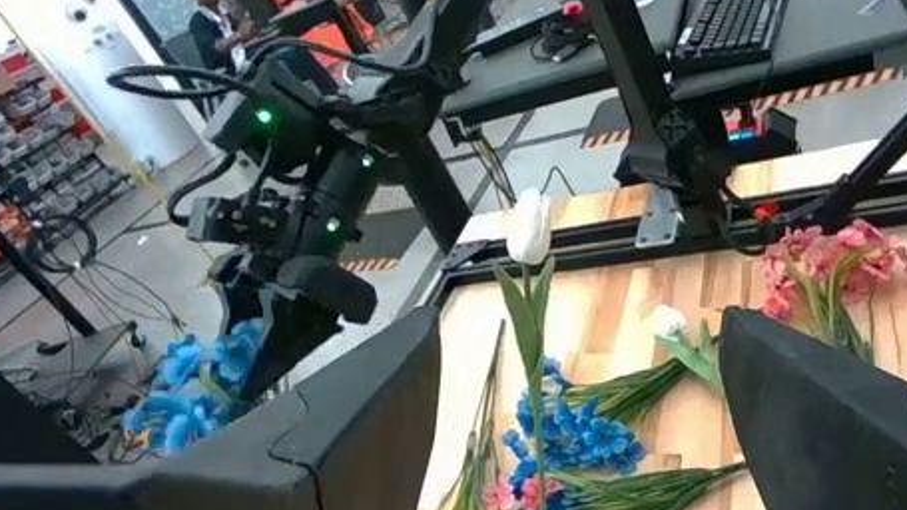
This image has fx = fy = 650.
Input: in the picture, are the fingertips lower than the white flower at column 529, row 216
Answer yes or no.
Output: yes
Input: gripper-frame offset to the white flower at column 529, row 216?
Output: 0.8 centimeters left; 7.9 centimeters down; 28.3 centimeters forward
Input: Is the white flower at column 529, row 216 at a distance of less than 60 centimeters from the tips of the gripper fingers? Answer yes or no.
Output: yes
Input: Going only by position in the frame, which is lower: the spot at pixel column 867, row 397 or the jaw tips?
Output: the spot at pixel column 867, row 397
